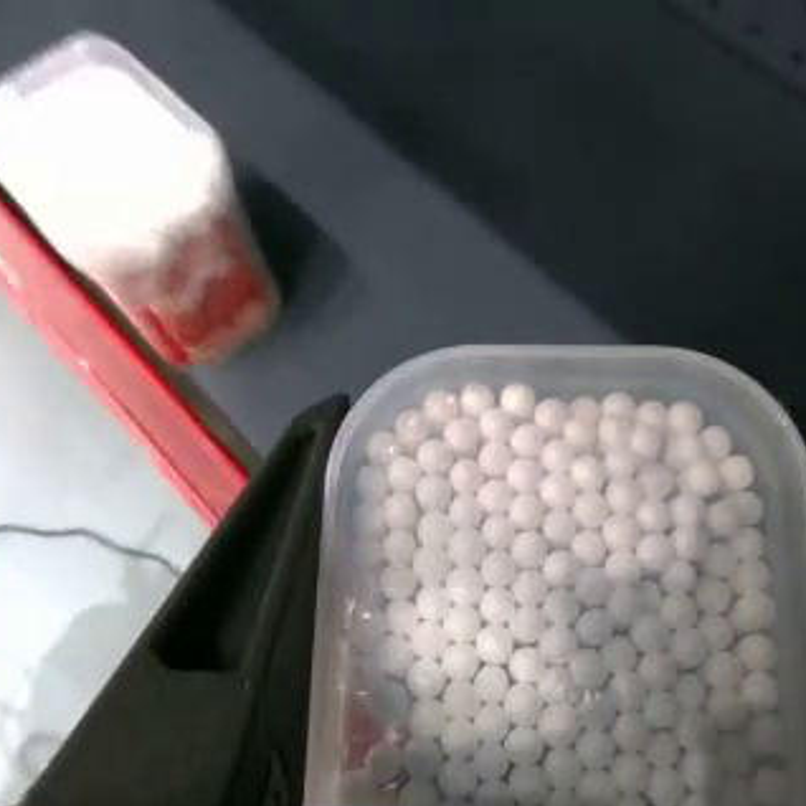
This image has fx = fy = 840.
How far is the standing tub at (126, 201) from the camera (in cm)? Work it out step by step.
Actual size ≈ 6.5 cm
Edge pixels: (66, 260), (206, 123)
Size in the image = √((206 − 66)² + (260 − 123)²) = 196 px
Distance from the camera = focal length × actual size / size in the image = 840 × 6.5 / 196 = 27.9 cm
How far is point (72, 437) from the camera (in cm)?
132.5
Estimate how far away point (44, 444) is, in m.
1.32
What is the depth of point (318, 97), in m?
0.40
